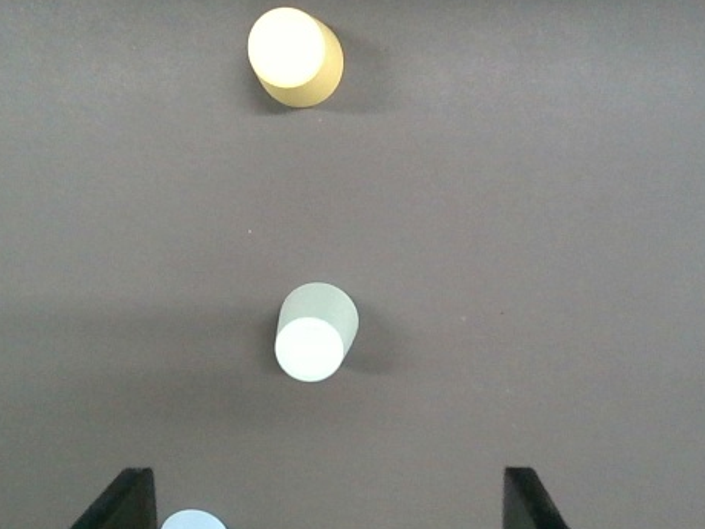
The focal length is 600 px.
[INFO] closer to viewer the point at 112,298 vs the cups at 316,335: cups at 316,335
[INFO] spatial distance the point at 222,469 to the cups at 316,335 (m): 0.225
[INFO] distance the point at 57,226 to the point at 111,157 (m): 0.086
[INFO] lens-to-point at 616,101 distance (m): 0.517
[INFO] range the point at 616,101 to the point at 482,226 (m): 0.157
